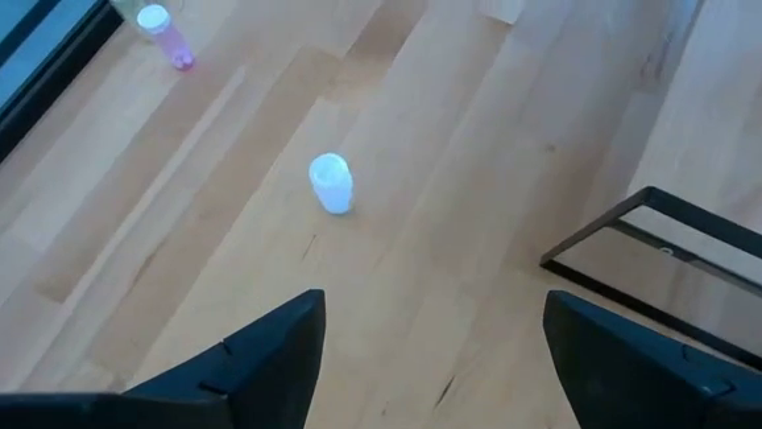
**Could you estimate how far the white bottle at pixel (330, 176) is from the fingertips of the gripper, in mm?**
254 millimetres

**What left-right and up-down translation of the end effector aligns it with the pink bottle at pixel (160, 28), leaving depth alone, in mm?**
Left by 230 millimetres and up by 108 millimetres

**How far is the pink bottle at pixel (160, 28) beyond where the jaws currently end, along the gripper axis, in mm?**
341 millimetres

